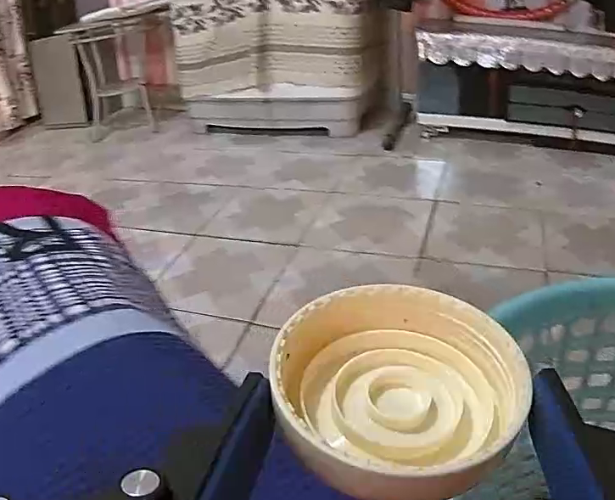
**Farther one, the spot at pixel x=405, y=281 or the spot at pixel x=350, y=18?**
the spot at pixel x=350, y=18

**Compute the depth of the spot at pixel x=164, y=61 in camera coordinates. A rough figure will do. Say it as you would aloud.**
two hundred thirty-four centimetres

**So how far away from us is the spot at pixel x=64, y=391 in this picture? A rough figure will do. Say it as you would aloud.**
twenty-four centimetres

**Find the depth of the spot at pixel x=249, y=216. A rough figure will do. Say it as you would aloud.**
one hundred forty-eight centimetres

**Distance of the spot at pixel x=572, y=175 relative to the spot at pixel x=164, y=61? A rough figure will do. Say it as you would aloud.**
one hundred eighty-six centimetres

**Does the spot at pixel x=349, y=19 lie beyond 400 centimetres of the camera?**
no

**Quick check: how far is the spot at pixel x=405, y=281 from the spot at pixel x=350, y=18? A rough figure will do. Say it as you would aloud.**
one hundred three centimetres

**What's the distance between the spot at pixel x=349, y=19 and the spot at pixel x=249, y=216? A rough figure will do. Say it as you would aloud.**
seventy-nine centimetres

